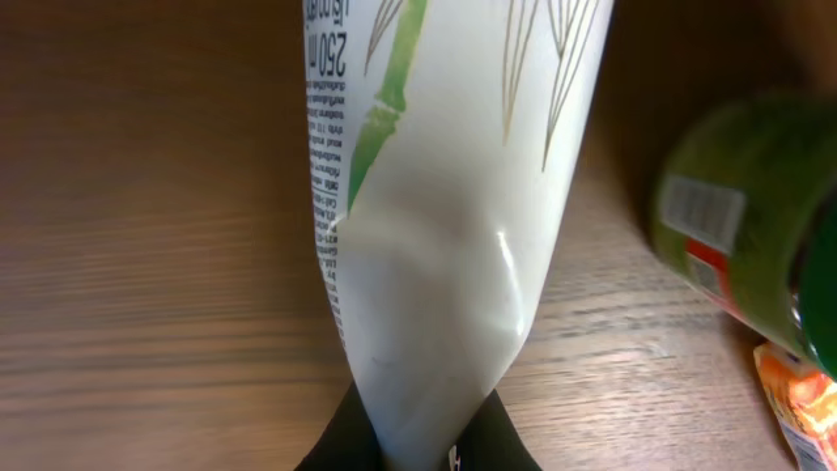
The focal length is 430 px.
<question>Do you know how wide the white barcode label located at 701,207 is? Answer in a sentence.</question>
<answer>The real-world width of the white barcode label located at 701,207 is close to 1.6cm.</answer>
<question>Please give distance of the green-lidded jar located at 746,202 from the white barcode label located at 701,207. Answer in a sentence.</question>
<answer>The Euclidean distance from the green-lidded jar located at 746,202 to the white barcode label located at 701,207 measures 1.3cm.</answer>
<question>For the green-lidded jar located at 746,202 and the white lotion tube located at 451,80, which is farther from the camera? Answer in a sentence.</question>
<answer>For the green-lidded jar located at 746,202 versus the white lotion tube located at 451,80, the deeper object is the green-lidded jar.</answer>
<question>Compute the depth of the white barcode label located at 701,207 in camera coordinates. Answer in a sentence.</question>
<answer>Along the camera's viewing axis, the white barcode label located at 701,207 is 12.2cm out.</answer>
